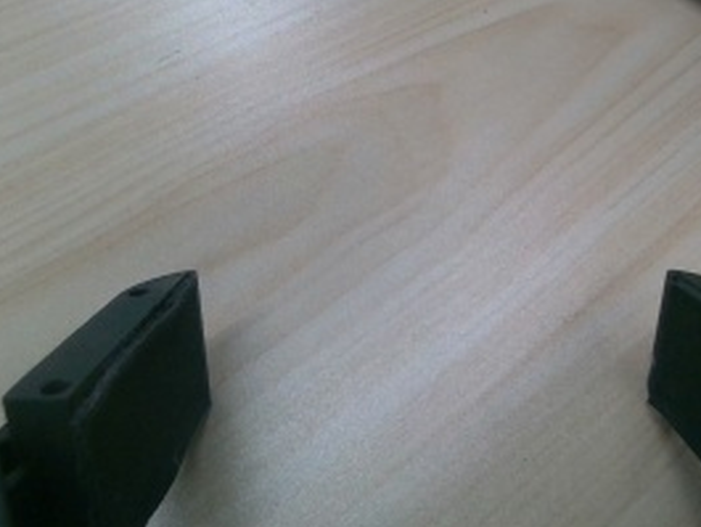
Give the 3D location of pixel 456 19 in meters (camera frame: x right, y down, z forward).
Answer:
(0.028, -0.065, 0.153)

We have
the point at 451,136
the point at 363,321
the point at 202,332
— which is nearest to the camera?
the point at 202,332

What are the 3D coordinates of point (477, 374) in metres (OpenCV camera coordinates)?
(0.024, 0.021, 0.106)

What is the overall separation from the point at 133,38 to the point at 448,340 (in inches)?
4.51

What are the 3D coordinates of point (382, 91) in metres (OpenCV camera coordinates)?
(0.008, -0.042, 0.141)

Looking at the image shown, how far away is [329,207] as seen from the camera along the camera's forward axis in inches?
4.91

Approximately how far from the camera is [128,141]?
0.136 m

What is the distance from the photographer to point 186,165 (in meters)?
0.132

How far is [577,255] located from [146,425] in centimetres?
8.7

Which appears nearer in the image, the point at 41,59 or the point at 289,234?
the point at 289,234

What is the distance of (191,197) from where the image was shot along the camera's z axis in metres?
0.128

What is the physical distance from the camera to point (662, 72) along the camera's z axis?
5.57 inches

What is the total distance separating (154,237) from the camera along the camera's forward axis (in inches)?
4.83

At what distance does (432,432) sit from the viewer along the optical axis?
10.1 cm

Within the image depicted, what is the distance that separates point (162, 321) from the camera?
8.0 centimetres

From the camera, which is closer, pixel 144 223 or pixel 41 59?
pixel 144 223

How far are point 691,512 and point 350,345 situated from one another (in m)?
0.065

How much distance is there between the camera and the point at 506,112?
0.448ft

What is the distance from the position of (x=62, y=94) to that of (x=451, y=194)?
0.098 m

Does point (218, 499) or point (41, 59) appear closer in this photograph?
point (218, 499)

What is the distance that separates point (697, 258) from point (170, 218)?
11.1 cm

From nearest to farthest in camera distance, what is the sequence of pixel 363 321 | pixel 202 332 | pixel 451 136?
1. pixel 202 332
2. pixel 363 321
3. pixel 451 136

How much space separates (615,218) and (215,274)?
85mm
